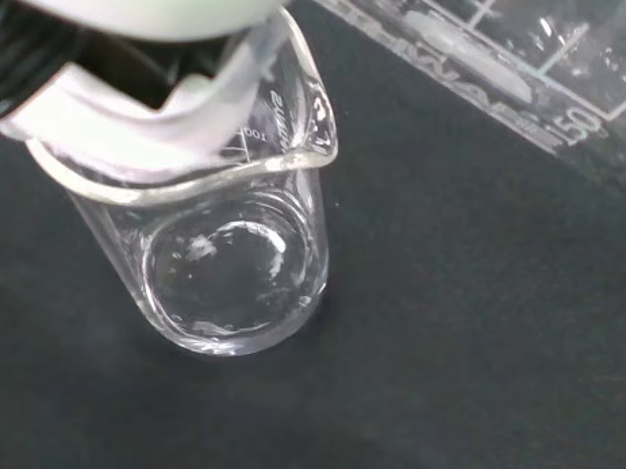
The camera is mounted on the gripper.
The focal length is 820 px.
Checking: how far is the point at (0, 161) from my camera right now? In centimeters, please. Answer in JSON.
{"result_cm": 30.3}
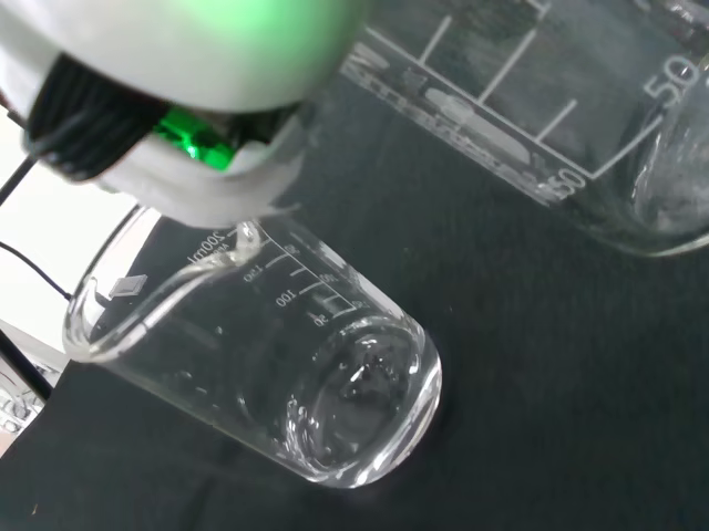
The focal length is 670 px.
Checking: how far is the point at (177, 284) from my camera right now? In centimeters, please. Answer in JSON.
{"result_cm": 16.4}
